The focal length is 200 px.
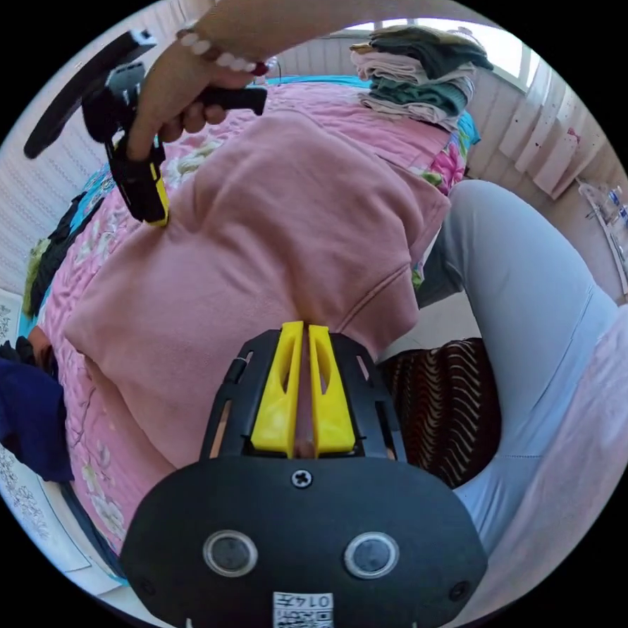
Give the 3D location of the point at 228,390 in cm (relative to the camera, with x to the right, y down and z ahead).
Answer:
(-3.6, 3.1, 7.4)

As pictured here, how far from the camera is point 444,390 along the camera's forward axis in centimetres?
22.0

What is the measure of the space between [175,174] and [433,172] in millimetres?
515

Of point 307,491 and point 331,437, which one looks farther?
point 331,437

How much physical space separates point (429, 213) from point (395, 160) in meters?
0.13

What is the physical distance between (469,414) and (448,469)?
0.08 meters

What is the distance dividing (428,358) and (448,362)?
50 mm

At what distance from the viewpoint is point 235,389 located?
75mm

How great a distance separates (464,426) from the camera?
175mm

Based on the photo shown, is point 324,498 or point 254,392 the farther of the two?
point 254,392

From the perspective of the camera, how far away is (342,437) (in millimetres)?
61

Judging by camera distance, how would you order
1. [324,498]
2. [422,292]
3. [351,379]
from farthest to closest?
[422,292], [351,379], [324,498]

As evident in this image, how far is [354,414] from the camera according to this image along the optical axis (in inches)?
2.71

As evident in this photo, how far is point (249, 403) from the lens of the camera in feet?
0.23

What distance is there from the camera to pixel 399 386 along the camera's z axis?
37.5 cm

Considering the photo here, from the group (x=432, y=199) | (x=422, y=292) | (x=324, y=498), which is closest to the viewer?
(x=324, y=498)

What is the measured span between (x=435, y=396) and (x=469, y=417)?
6.8cm

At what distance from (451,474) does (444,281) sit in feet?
1.16

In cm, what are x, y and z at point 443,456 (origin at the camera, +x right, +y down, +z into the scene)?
(17.1, 18.2, 18.3)

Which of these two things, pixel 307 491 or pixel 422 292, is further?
pixel 422 292

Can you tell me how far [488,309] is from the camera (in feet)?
0.62

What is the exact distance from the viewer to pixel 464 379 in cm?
19.8

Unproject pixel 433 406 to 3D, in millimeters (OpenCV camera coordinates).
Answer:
(176, 133, 239)
